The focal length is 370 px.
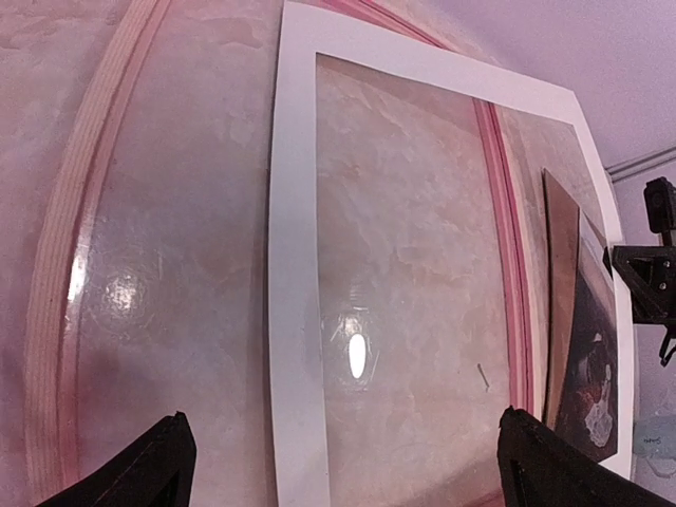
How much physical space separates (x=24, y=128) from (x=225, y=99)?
4.37 inches

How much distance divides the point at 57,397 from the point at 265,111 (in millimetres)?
180

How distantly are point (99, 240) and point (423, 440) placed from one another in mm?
210

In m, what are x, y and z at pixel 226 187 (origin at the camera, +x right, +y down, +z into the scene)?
(-0.057, -0.033, 0.180)

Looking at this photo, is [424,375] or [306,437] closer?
[306,437]

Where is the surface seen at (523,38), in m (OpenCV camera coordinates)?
(0.252, -0.295, 0.408)

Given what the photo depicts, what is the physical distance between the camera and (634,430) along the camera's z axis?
0.46 metres

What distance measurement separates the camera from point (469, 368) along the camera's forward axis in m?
0.24

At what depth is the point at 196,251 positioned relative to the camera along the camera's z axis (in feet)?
0.54

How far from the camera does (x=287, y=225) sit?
19.5 centimetres

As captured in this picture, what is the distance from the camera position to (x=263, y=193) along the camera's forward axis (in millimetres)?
191

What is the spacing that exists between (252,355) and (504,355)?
0.673 ft

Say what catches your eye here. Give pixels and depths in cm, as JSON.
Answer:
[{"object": "brown backing board", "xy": [559, 295], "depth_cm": 34.3}]

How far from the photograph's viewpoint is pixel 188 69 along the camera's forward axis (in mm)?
182

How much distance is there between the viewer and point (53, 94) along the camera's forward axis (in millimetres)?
136

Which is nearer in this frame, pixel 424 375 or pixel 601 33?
pixel 424 375

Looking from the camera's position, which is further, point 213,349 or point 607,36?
point 607,36

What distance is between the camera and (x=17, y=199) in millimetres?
121
